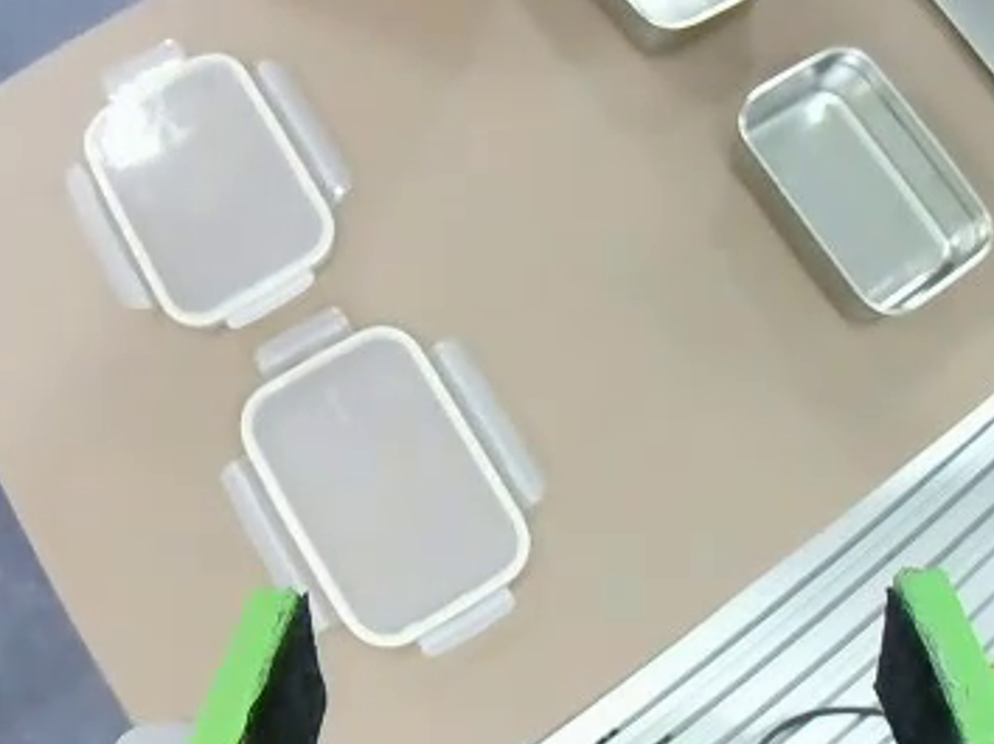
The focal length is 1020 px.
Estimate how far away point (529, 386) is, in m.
0.664
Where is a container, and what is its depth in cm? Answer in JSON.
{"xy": [846, 169], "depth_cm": 74.2}
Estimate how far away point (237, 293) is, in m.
0.645
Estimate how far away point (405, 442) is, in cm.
64.1
